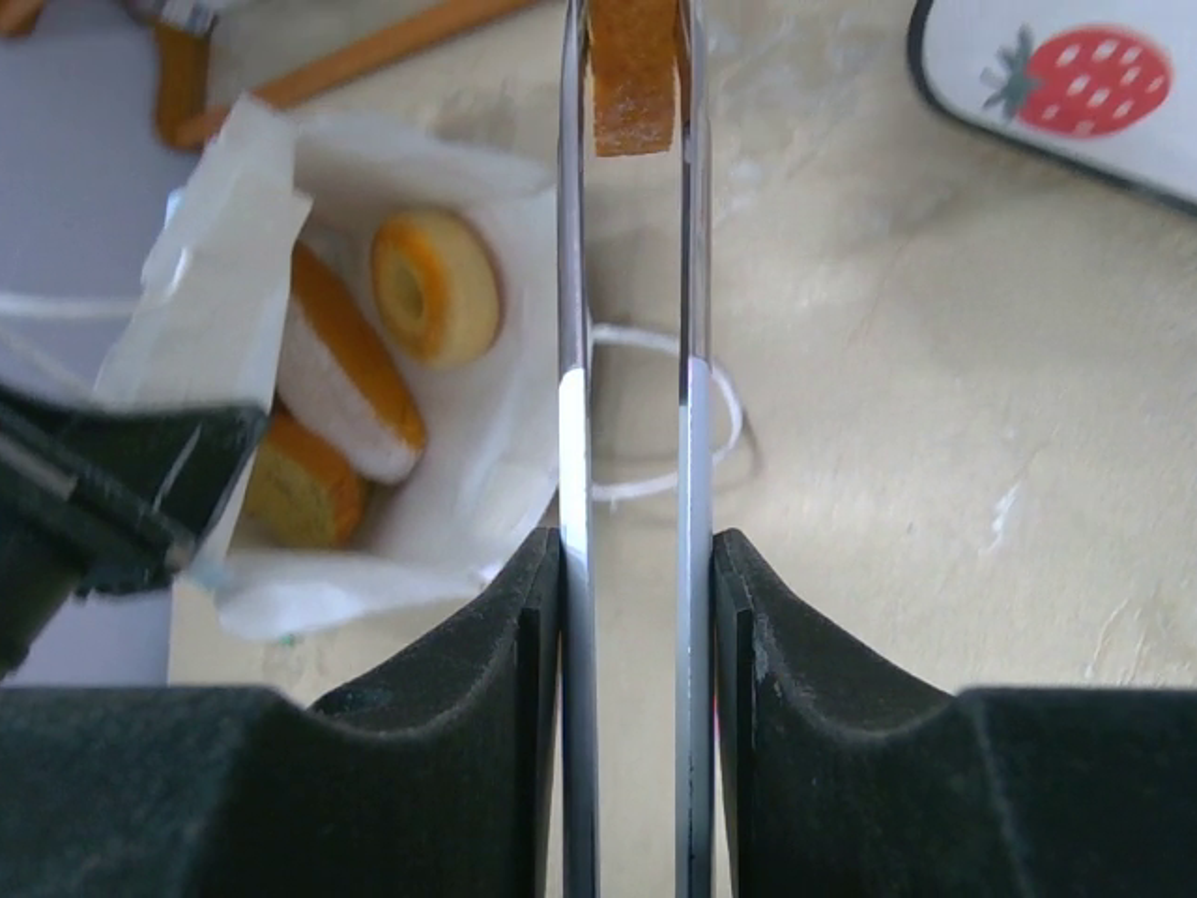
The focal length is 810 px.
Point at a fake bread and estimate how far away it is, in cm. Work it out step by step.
Position in the image: (345, 393)
Opposite edges: (286, 403), (381, 342)
Size in pixels = √((381 - 286)² + (403 - 342)²) = 113 px
True size ≈ 6.2 cm
Distance from the camera = focal length × true size / size in pixels = 810 × 6.2 / 113 = 44.4 cm
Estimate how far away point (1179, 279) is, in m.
0.28
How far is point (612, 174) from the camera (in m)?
0.43
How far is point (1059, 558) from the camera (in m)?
0.29
